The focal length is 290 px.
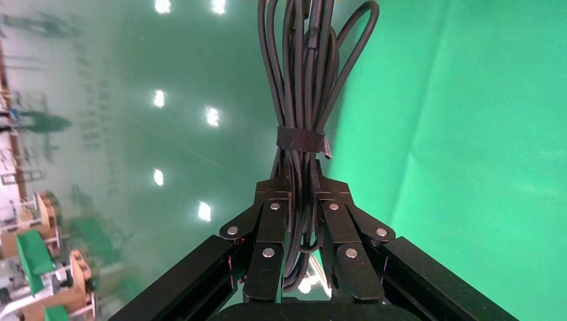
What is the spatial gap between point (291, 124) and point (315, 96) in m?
0.02

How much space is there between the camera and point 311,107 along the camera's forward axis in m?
0.14

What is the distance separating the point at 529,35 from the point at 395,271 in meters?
0.33

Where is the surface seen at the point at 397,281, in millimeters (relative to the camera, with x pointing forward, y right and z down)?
(99, 39, 40)

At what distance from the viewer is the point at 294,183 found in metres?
0.15

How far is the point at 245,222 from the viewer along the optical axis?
11.6cm

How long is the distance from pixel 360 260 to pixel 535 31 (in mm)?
342

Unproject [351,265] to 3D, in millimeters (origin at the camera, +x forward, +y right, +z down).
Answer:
(91, 21, 32)

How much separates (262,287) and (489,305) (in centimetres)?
6.2

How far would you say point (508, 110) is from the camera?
316 millimetres

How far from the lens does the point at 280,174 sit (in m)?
0.16

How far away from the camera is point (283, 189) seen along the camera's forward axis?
145 millimetres

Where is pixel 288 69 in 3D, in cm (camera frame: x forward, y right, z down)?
(13.9, 0.2, -4.5)

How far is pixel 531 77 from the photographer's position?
298 mm

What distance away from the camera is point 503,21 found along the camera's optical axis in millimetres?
303

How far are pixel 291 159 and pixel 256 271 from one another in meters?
0.07

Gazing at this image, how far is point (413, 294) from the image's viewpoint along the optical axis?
93 mm
